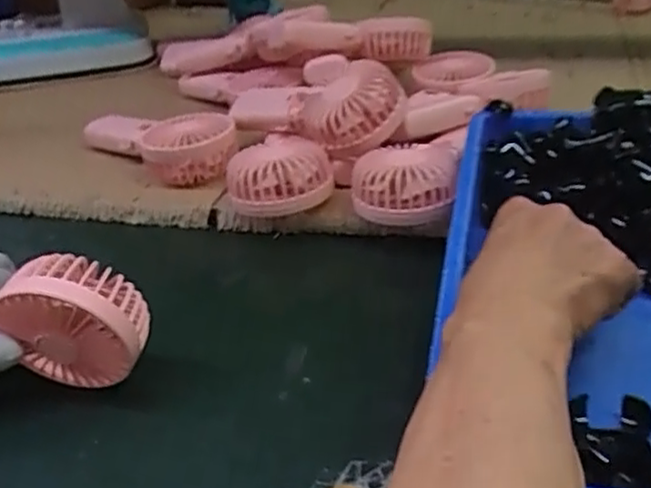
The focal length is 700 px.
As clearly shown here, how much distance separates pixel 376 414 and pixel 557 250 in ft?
0.47

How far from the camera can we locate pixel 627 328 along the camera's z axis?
0.42m

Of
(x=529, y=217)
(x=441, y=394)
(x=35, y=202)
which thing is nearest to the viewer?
(x=441, y=394)

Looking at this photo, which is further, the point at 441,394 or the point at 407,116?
the point at 407,116

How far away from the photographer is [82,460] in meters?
0.41

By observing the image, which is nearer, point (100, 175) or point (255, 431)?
point (255, 431)

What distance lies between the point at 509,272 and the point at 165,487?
0.22 meters

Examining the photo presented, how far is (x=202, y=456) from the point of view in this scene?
409 millimetres

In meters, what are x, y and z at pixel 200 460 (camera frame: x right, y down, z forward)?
(-0.071, 0.124, 0.407)

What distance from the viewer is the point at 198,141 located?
63.7cm

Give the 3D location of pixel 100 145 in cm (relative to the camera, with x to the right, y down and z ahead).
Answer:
(-22.7, -10.0, 72.5)

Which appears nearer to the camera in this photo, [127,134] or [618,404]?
[618,404]

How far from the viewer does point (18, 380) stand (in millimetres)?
471

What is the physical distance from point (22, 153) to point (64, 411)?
38.3cm

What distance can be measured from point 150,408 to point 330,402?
4.44 inches

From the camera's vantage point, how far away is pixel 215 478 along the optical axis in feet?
1.30

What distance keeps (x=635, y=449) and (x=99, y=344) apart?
1.009ft

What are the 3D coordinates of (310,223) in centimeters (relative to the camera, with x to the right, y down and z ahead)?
(-1.3, -1.7, 59.7)

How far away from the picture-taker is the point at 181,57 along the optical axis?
2.774 feet

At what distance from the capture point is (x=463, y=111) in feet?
2.04

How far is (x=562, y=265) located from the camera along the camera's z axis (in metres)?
0.35

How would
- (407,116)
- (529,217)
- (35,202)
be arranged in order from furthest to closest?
(35,202)
(407,116)
(529,217)

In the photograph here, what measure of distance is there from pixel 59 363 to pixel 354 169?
0.28 meters
